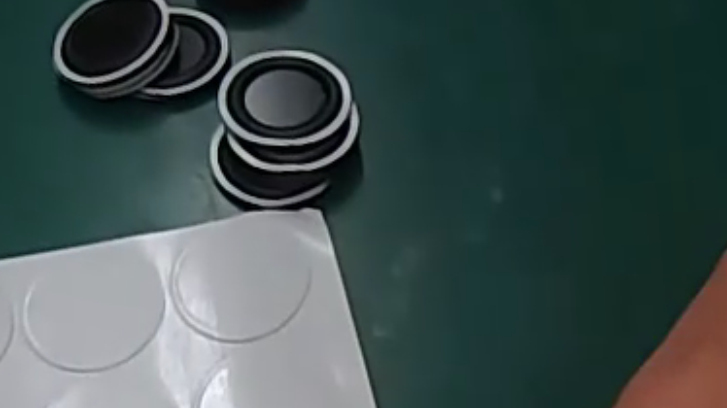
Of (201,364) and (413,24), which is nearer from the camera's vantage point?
(201,364)

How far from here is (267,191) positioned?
0.315m

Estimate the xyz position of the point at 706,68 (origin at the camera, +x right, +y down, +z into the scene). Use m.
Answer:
(0.112, -0.044, 0.361)

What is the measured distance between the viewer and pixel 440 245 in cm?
31.4

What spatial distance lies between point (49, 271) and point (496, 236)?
12.8 centimetres

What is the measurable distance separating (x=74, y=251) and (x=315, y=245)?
6.9cm

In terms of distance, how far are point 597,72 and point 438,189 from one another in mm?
77

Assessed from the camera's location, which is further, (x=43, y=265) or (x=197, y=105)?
(x=197, y=105)

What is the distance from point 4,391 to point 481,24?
193mm

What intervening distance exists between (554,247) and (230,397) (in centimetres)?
10.2

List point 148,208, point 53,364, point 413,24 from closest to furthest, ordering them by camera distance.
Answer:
point 53,364 → point 148,208 → point 413,24

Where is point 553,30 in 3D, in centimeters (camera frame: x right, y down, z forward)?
(6.4, -5.9, 36.7)

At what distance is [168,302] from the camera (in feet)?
0.981

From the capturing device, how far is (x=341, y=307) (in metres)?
0.299

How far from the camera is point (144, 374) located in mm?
285

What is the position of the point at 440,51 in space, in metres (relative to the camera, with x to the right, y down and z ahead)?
(0.025, -0.051, 0.359)

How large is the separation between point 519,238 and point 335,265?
54 millimetres

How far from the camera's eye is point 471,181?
32.6 cm

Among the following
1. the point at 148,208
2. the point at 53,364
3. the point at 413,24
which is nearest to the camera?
the point at 53,364

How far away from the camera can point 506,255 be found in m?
0.313

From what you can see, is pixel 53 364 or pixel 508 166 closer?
pixel 53 364

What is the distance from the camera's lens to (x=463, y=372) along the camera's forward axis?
0.956ft

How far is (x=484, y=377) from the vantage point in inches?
11.43
